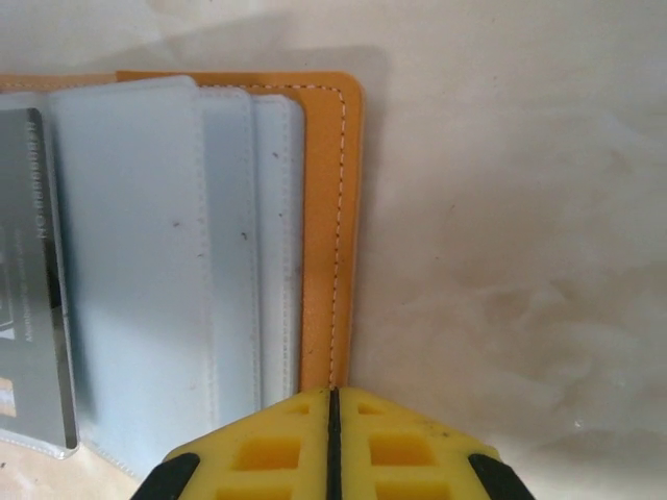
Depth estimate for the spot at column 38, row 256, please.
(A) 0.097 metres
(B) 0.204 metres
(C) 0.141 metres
A

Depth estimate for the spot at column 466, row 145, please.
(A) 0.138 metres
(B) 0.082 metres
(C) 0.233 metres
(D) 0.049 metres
B

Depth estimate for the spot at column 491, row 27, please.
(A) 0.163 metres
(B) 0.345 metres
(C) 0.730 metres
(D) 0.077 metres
D

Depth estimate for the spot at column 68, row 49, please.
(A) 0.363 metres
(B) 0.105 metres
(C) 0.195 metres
B

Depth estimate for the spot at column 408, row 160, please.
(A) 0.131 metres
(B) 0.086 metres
B

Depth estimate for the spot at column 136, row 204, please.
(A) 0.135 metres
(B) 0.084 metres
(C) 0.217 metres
B

